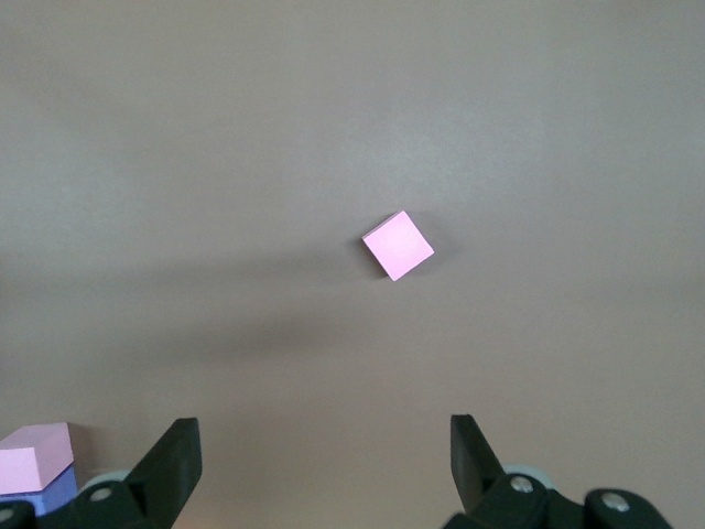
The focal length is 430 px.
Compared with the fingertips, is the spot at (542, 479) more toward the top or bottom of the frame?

Bottom.

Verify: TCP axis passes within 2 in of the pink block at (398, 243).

No.

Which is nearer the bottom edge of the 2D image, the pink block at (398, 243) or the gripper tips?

The gripper tips.

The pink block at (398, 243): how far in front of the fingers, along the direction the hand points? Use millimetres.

Roughly 346 mm.

